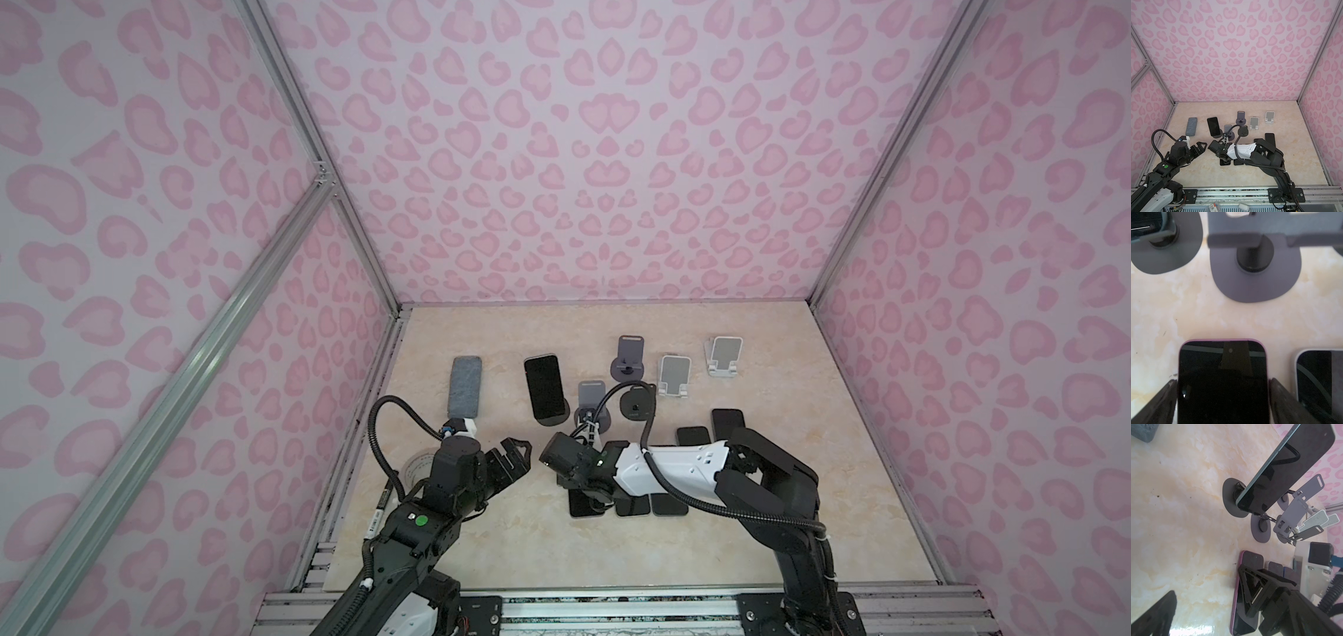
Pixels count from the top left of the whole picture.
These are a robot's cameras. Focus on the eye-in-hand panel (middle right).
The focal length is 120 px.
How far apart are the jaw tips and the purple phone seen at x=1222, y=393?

0.007 meters

